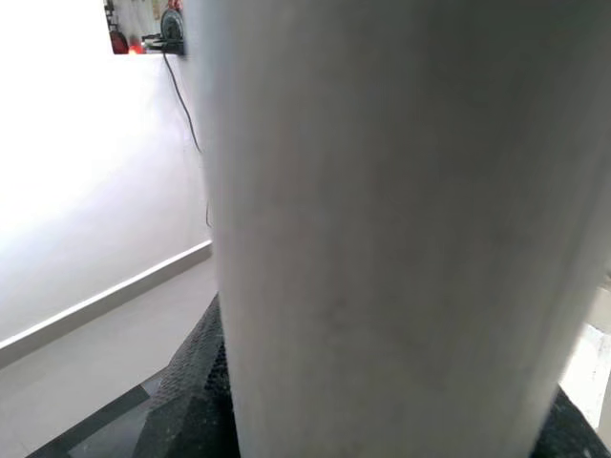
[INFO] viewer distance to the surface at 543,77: 4.1 cm
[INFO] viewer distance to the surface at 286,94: 4.3 cm
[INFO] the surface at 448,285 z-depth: 4.8 cm
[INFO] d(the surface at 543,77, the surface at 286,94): 2.7 cm
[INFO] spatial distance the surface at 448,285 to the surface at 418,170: 1.5 cm
